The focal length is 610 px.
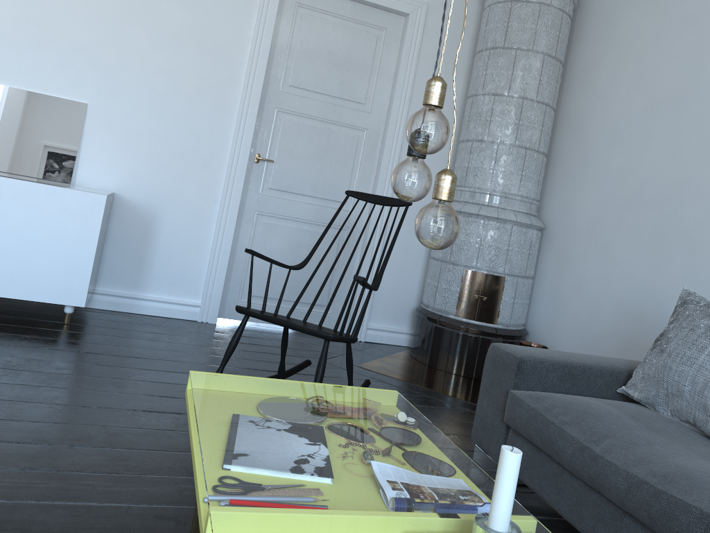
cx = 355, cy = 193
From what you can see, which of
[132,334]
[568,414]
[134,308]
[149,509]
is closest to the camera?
[149,509]

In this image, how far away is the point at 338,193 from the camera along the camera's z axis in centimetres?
432

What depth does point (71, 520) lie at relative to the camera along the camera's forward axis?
60.3 inches

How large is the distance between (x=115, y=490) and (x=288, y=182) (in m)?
2.66

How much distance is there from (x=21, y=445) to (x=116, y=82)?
248 cm

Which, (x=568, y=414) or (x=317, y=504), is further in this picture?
(x=317, y=504)

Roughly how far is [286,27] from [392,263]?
1810mm

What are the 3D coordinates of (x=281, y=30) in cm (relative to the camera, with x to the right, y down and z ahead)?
(-50, -111, 417)

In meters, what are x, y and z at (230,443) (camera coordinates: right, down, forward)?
(-1.79, 3.59, 8.80)

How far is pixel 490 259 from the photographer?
153 inches

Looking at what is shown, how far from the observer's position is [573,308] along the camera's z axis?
3.74 metres

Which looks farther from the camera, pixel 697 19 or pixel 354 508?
pixel 354 508

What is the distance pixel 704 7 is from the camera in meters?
3.23

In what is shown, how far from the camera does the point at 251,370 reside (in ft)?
10.2

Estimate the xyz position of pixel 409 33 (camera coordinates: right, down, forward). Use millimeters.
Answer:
(389, -1141, 4359)

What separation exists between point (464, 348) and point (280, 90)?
6.86 ft

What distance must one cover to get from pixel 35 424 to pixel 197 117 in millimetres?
2303

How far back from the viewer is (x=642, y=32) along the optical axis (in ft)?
11.9

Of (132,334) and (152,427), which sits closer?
(152,427)

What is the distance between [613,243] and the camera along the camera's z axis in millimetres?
3530

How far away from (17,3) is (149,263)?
174cm

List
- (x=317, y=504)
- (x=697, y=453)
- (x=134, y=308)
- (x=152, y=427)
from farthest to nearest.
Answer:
(x=317, y=504), (x=134, y=308), (x=152, y=427), (x=697, y=453)

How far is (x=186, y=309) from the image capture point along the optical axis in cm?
396
